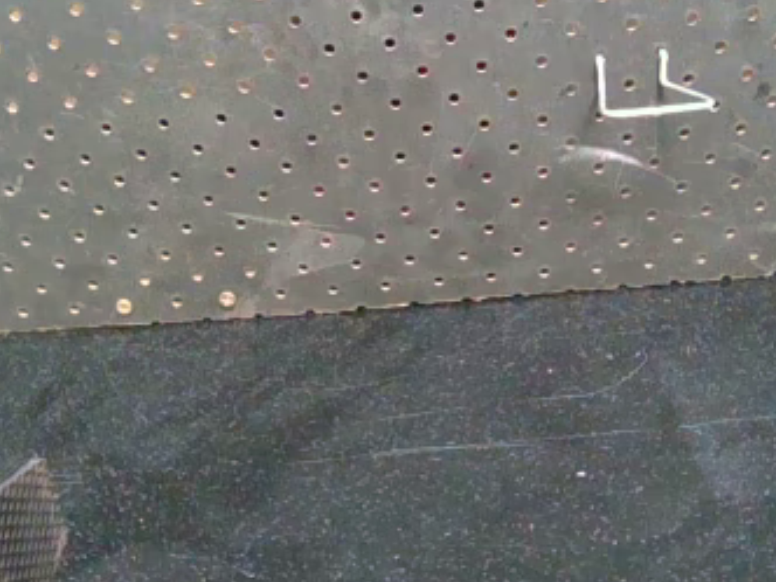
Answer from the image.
[request] is the hook at column 704, row 104 on the left or right of the robot's hand in this shot?
A) right
B) left
[reply] A
[request] The hook at column 704, row 104 is the target. Which way does the pegboard at column 111, row 75 have to move in the image to reach it, right or left?
A) left
B) right
[reply] B
